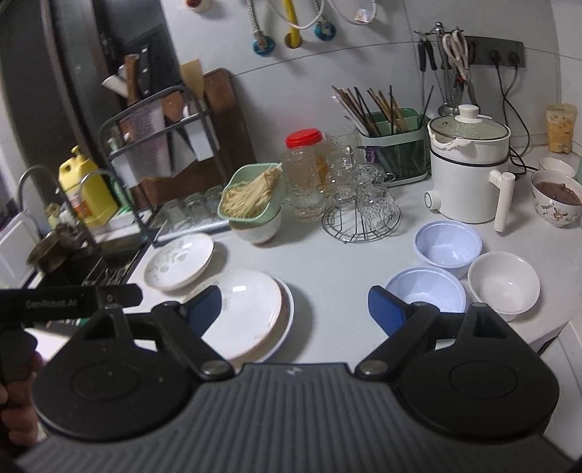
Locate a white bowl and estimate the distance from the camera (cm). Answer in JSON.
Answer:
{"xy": [504, 282], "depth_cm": 32.1}

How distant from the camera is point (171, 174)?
1.960ft

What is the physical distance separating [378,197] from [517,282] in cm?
28.5

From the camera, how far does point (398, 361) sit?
5.7 cm

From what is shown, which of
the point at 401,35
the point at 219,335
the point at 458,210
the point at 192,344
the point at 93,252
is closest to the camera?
the point at 192,344

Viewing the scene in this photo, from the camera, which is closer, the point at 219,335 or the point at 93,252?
the point at 219,335

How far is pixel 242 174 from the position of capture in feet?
1.932

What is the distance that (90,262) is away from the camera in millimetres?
807

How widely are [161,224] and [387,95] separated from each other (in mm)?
741

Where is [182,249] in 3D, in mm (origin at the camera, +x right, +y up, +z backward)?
(-277, -63, -621)

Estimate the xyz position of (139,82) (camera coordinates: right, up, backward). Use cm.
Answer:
(-34.2, 31.0, -46.1)

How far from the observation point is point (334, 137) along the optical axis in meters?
0.601

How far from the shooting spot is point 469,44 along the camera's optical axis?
0.439 metres

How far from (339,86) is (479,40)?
453 mm

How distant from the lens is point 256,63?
0.589m

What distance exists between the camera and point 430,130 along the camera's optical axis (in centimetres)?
44.7

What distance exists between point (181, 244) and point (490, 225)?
69.8cm

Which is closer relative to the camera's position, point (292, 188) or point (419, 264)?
point (419, 264)
